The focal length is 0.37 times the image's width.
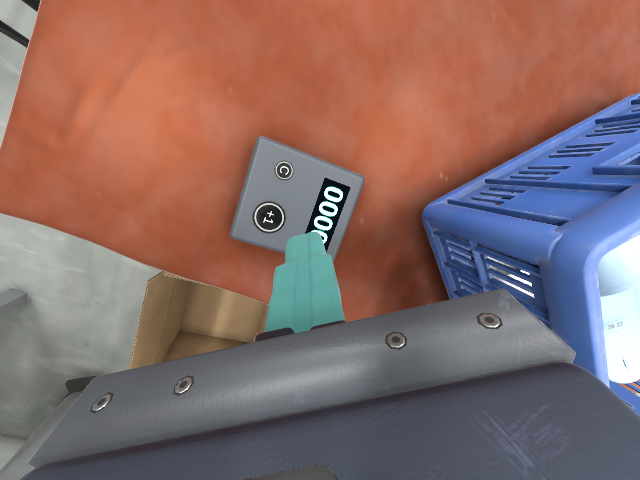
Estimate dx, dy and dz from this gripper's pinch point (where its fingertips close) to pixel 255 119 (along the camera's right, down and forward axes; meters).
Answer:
(-0.054, -0.120, 0.089)

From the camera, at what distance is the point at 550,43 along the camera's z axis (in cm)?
27.5

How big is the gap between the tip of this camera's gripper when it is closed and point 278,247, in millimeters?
105

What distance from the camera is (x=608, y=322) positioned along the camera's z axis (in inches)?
11.30

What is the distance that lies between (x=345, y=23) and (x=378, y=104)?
0.076 m

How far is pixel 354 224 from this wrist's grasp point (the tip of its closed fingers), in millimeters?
146

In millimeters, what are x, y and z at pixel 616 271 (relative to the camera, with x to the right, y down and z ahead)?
(291, 31, 248)

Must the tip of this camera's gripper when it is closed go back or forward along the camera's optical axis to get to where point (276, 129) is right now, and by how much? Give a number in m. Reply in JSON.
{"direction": "forward", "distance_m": 0.095}

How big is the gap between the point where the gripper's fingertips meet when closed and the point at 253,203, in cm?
10.7

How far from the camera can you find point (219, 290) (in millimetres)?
915

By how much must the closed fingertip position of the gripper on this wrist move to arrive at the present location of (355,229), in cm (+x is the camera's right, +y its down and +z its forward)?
(4.8, -1.7, 13.8)

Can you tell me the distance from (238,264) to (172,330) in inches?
27.41

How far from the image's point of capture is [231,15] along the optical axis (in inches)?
8.55

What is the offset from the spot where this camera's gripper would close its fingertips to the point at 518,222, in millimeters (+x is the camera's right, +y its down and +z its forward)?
(151, -17, 30)

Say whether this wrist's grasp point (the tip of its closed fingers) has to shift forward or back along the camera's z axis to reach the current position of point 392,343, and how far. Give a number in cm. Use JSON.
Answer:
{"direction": "back", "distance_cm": 9.7}

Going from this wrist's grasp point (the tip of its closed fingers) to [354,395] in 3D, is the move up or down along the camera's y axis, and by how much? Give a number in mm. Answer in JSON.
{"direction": "down", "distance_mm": 25}

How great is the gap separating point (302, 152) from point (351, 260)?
0.135m

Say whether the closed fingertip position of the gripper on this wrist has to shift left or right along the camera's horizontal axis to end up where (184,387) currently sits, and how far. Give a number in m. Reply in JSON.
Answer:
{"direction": "left", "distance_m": 0.024}

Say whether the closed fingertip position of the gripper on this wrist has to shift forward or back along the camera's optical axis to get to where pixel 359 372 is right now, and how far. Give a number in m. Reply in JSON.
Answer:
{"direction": "back", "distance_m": 0.100}

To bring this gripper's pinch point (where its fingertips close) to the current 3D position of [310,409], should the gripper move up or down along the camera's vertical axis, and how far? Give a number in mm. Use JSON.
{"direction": "down", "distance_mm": 28}
